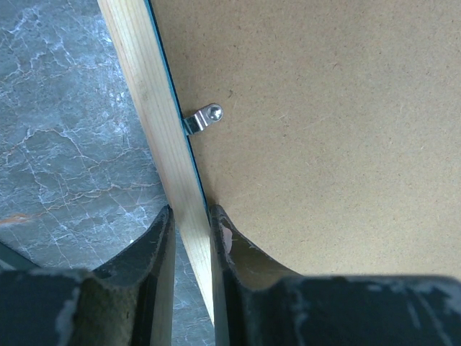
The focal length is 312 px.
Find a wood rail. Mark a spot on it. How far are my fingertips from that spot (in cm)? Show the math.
Where the fingertips would meet: at (193, 212), depth ~ 14.9 cm
Wood rail: at (157, 108), depth ~ 12.5 cm
Forward = object depth - fingertip depth = 12.5 - 14.9 = -2.4 cm
Right of the fingertips ~ -1.4 cm
Down from the fingertips ~ -4.5 cm
Total distance = sqrt(forward**2 + right**2 + down**2) = sqrt((-2.4)**2 + (-1.4)**2 + (-4.5)**2) = 5.3 cm
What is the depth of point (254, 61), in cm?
12.7
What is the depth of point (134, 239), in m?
0.170
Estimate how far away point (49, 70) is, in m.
0.125
